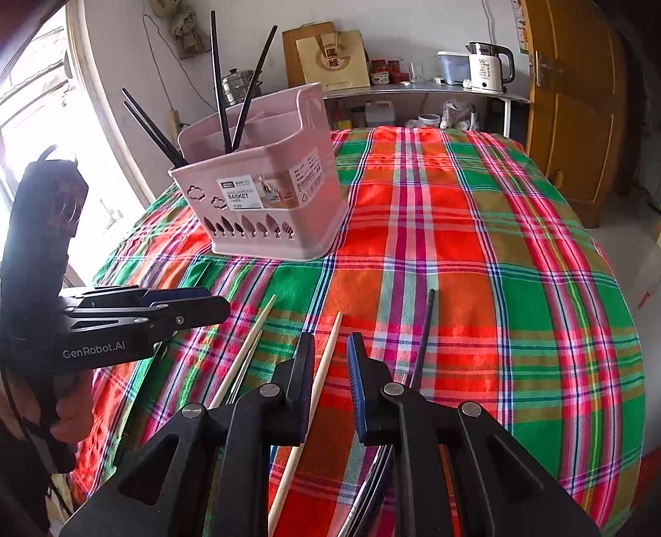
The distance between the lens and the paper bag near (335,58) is 87 cm.
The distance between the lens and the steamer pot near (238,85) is 100 cm.
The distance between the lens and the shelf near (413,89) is 79 cm.
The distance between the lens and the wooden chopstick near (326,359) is 16 cm.
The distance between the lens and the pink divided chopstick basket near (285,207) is 19 cm.
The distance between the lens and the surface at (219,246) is 26 cm.
